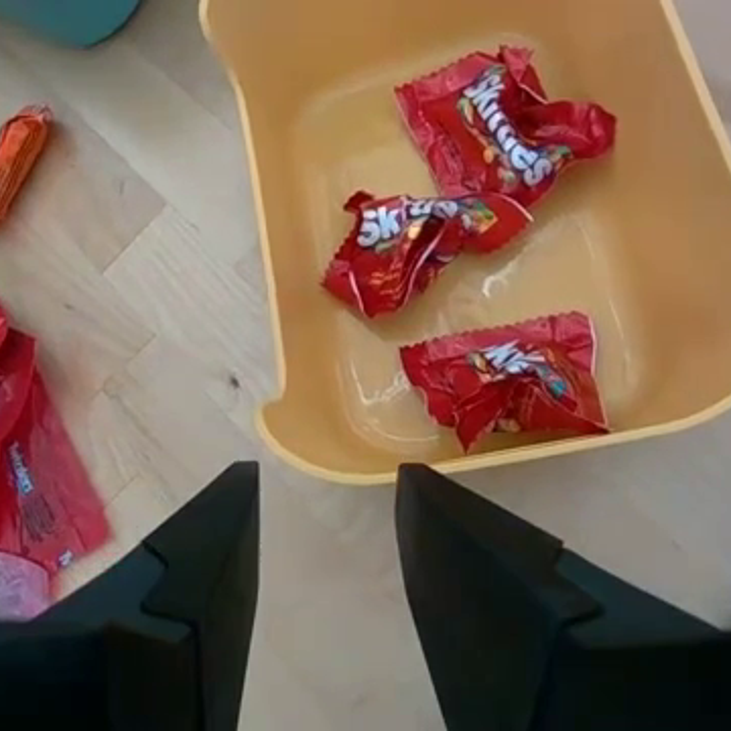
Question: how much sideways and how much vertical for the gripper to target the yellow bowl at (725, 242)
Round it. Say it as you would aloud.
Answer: Twelve centimetres to the right, three centimetres up.

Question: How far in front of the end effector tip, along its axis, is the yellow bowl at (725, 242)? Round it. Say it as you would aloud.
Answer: Eight centimetres.

